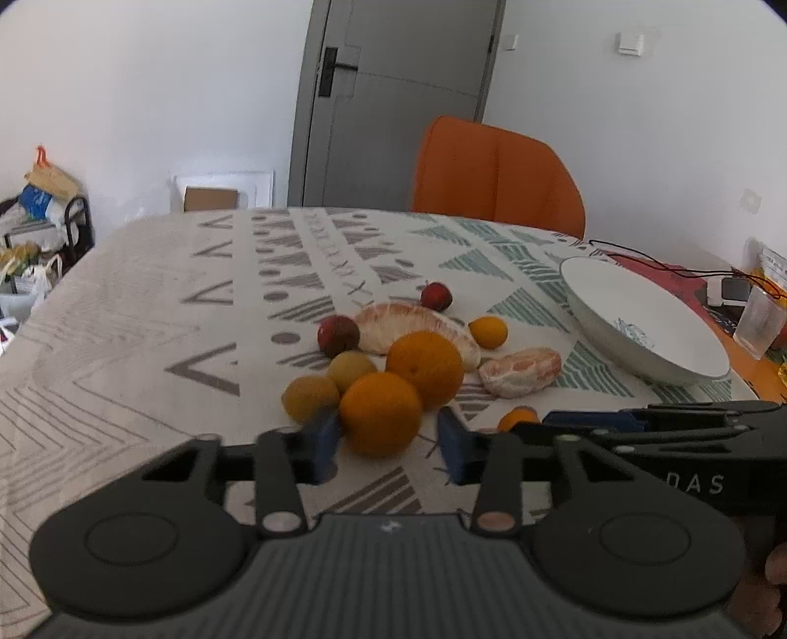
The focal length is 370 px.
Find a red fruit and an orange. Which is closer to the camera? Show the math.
Red fruit: at (337, 334), depth: about 20.8 cm
Orange: at (381, 409), depth: about 14.6 cm
Depths: 14.6 < 20.8
Closer: orange
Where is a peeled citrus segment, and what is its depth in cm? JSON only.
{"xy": [383, 322], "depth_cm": 23.3}
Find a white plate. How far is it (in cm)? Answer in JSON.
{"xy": [635, 320], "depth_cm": 33.1}
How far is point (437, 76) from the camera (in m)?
1.370
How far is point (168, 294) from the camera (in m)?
0.242
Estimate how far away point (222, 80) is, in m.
1.128
